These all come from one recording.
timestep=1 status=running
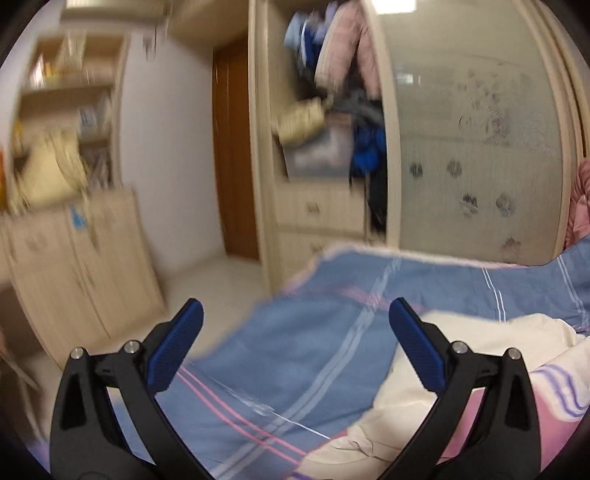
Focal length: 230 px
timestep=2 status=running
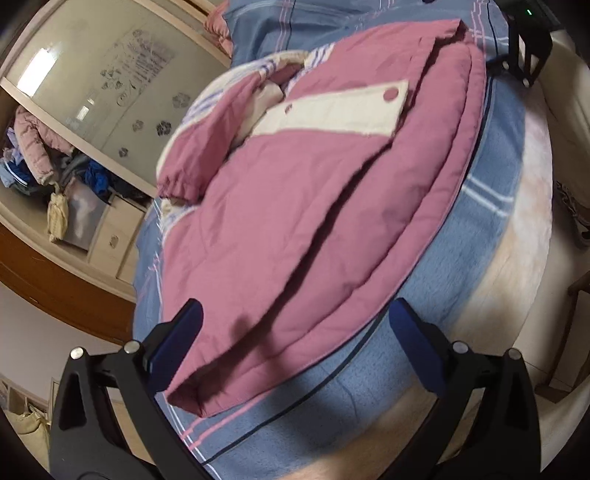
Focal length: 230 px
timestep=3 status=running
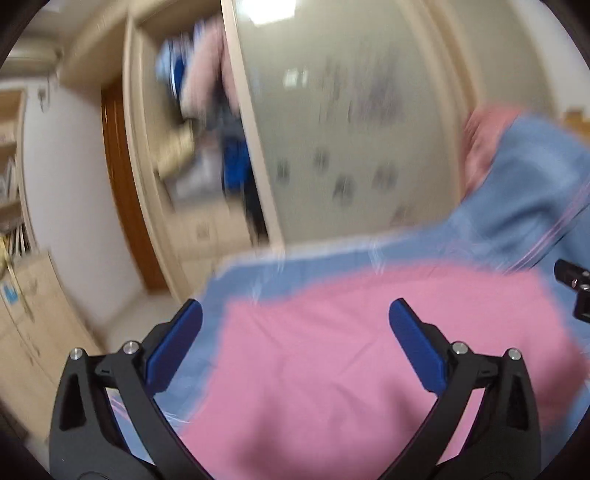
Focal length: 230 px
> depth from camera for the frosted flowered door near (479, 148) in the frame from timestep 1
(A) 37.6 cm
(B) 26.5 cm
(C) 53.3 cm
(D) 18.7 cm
(C)
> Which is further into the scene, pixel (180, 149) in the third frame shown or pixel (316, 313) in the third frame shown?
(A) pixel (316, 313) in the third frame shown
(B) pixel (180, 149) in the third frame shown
(B)
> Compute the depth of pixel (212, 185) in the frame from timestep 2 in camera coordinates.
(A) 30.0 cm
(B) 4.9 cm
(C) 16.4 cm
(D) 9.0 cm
(A)
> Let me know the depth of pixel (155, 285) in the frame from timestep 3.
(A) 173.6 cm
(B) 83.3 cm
(A)
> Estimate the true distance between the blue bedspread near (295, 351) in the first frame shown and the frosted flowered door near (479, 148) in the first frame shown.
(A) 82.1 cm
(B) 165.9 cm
(A)
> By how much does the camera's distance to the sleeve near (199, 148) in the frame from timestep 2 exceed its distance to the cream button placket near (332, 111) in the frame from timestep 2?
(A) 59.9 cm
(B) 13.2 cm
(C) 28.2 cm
(B)
